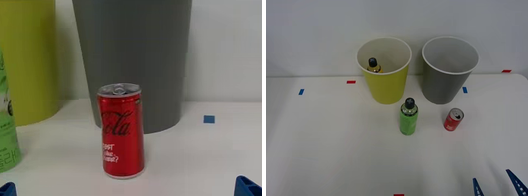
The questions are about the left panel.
In real life, the small red drink can at (121, 132) is about 11.2cm long.
The small red drink can at (121, 132) measures 4.8cm across.
Seen from the camera, the dark gray tapered bin at (135, 49) lies at a depth of 42.9cm.
